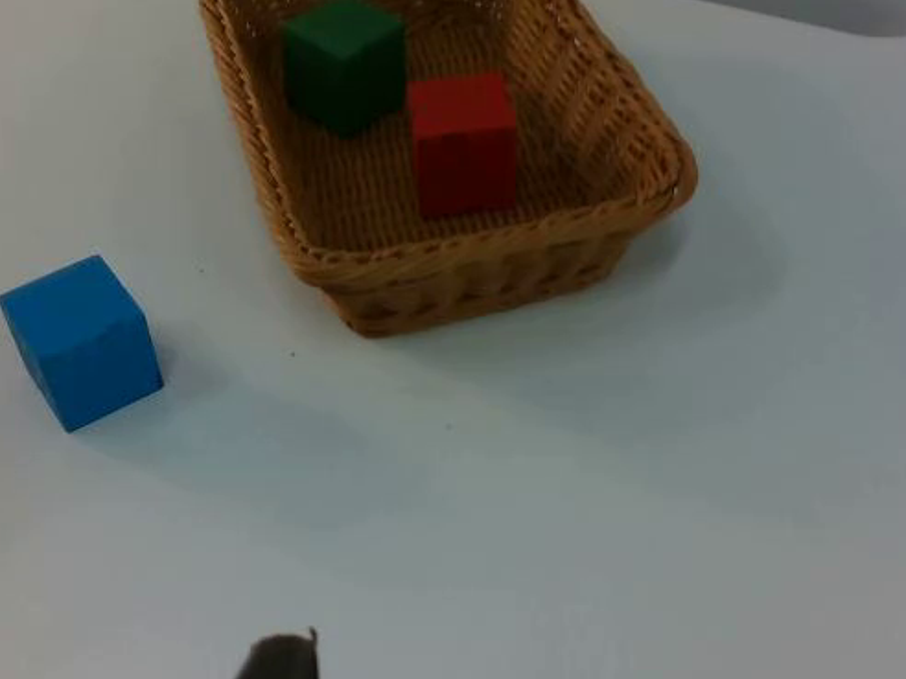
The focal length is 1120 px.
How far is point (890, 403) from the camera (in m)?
0.497
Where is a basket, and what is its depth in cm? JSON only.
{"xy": [485, 2], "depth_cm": 68.1}
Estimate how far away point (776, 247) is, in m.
0.567
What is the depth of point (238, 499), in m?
0.480
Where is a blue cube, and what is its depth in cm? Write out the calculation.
Position in the image: (76, 321)
Edge pixels: (52, 273), (117, 407)
Span in pixels = √((117 − 52)² + (407 − 273)²) = 149 px
True span ≈ 6.6 cm
Distance = focal length × true span ÷ span in pixels = 1120 × 6.6 ÷ 149 = 49.6 cm
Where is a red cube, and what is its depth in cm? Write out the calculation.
Position in the image: (461, 116)
Edge pixels: (457, 75), (472, 211)
Span in pixels = √((472 − 457)² + (211 − 75)²) = 137 px
True span ≈ 6.7 cm
Distance = focal length × true span ÷ span in pixels = 1120 × 6.7 ÷ 137 = 54.8 cm
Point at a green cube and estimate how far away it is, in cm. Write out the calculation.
Position in the image: (345, 45)
Edge pixels: (284, 66), (404, 66)
Span in pixels = 404 − 284 = 120 px
True span ≈ 6.6 cm
Distance = focal length × true span ÷ span in pixels = 1120 × 6.6 ÷ 120 = 61.6 cm
